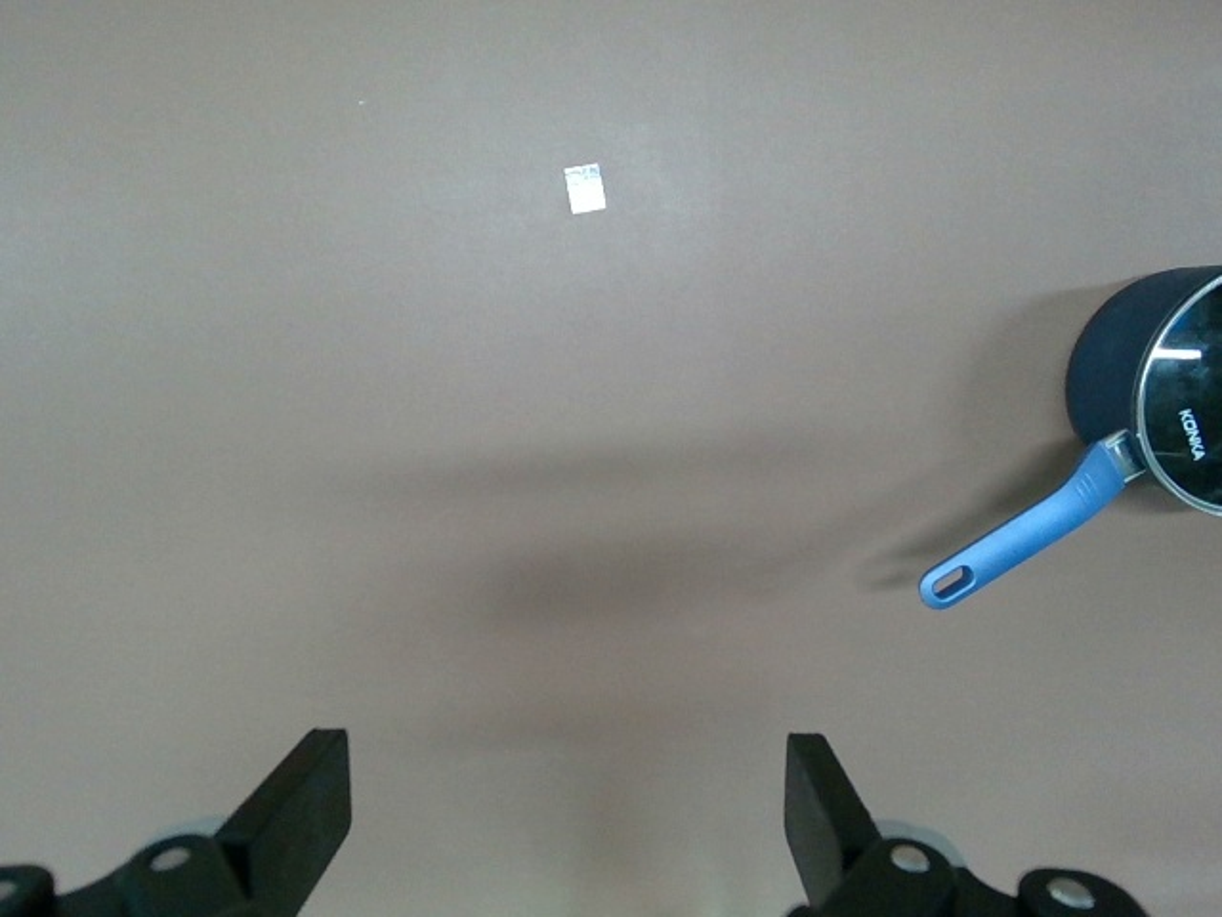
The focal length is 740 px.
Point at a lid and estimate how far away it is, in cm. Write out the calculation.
Pixel: (1180, 381)
Opposite edges: (1179, 308), (1179, 495)
Size in the image = 495 - 308 = 187 px
True size: about 12.2 cm
Depth = focal length * true size / size in the image = 740 * 12.2 / 187 = 48.3 cm
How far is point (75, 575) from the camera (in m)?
0.571
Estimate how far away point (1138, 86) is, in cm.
50.9
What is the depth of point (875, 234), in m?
0.527
